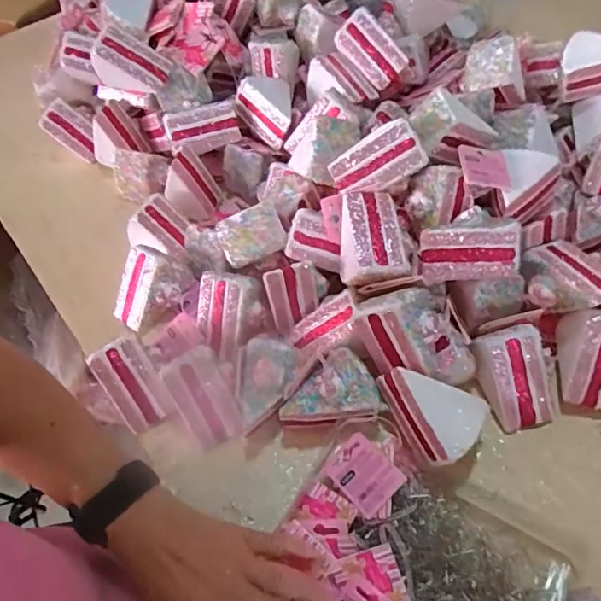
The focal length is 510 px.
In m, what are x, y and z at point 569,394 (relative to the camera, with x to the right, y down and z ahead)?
(0.254, 0.089, 0.483)

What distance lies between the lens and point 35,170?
834 millimetres

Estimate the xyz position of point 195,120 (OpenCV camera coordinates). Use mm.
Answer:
(-138, -235, 667)

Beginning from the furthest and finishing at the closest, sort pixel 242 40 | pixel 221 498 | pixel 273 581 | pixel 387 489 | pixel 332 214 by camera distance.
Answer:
pixel 242 40
pixel 332 214
pixel 221 498
pixel 387 489
pixel 273 581

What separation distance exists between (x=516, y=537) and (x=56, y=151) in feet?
2.687

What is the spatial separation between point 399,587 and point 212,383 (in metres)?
0.233

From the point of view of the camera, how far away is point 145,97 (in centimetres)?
70.4

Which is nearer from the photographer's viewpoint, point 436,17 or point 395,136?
point 395,136

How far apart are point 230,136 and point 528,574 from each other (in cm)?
58.1

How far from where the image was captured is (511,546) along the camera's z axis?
42.4 cm

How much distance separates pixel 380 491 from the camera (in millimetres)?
429

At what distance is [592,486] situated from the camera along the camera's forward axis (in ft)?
1.464

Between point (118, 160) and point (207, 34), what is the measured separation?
0.209 m

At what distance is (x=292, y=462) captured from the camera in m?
0.496

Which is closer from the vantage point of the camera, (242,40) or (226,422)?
(226,422)

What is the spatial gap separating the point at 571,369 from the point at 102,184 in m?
0.685

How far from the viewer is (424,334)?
0.459m

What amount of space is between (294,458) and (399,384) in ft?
0.439

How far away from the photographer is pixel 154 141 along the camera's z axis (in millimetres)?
735

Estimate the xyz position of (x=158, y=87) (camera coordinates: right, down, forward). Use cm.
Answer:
(-19.0, -28.4, 68.2)

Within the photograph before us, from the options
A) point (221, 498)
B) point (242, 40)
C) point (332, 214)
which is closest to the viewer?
point (221, 498)

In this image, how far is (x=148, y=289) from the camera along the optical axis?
577mm

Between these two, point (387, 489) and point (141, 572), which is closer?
point (141, 572)
